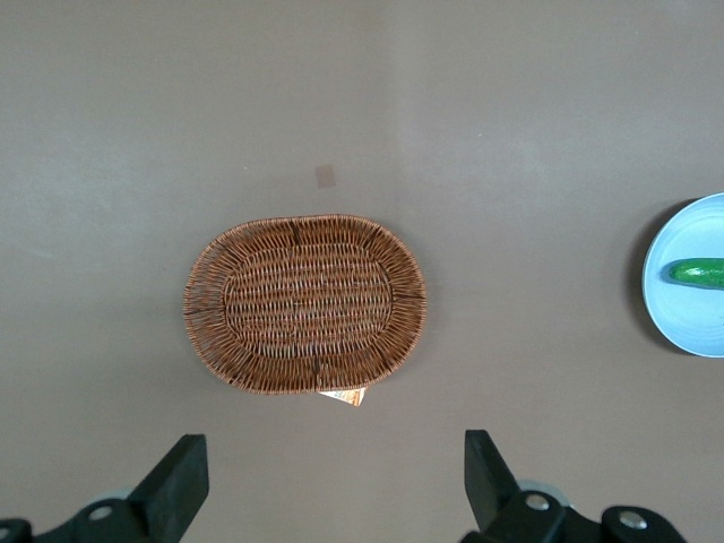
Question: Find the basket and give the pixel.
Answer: (307, 304)

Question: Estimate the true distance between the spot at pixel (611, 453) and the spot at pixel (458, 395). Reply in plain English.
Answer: ~23.8 cm

